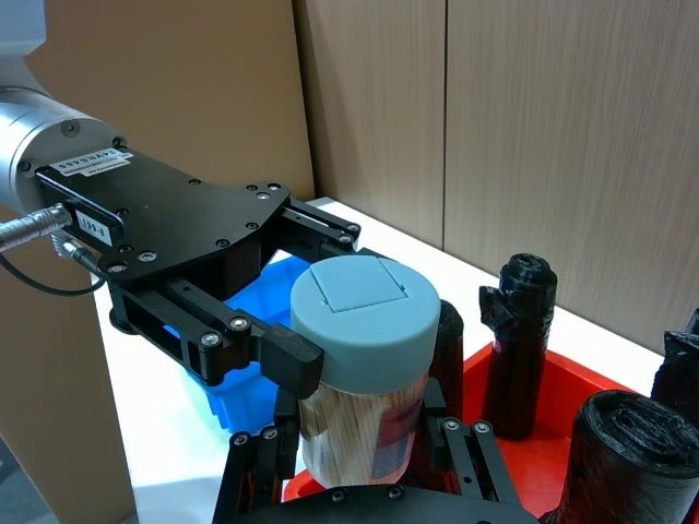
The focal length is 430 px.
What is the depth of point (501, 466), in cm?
12.4
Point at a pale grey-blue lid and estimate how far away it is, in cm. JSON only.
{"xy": [367, 308], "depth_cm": 12.6}
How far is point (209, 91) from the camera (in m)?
0.80
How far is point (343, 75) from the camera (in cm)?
78.8
